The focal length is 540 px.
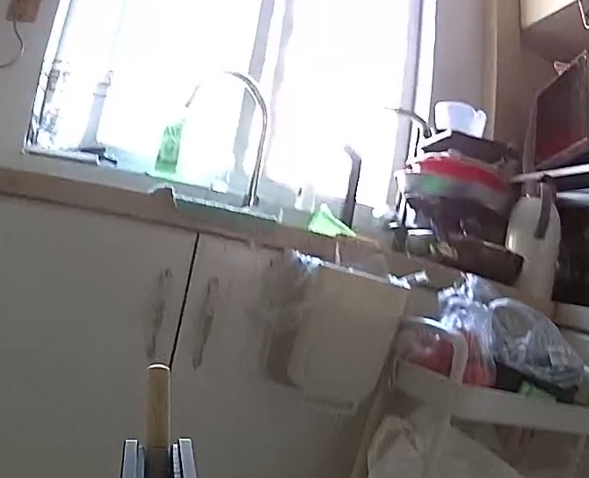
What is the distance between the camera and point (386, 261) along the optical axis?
2.979ft

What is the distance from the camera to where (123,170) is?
1.355 m

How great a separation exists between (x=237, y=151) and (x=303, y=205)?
0.231 m

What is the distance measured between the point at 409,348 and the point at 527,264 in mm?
529

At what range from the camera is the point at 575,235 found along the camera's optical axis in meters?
1.271

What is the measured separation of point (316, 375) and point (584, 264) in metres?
0.821

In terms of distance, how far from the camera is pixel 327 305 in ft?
2.496

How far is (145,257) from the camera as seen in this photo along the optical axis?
82.7 cm

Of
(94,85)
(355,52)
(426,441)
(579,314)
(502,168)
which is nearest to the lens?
(426,441)

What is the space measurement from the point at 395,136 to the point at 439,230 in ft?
2.356

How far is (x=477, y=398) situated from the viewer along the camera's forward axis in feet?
2.238

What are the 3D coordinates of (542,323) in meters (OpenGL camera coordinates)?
(0.414, -0.119, -0.815)

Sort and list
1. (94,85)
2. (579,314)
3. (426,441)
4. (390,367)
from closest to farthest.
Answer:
(426,441)
(390,367)
(579,314)
(94,85)

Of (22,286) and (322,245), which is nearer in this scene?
(22,286)

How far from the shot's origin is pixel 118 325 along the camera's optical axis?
0.812 meters

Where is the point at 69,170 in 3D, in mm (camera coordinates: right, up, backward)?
(-567, 190, -1306)

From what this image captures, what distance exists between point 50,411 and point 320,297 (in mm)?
470

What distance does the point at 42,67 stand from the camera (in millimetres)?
1290

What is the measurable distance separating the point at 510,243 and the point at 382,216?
16.96 inches

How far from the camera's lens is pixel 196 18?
4.973 ft

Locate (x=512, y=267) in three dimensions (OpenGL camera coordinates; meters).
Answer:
(0.451, -0.042, -1.045)

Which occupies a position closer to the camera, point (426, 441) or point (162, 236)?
point (426, 441)

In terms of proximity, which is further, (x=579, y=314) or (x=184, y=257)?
(x=579, y=314)
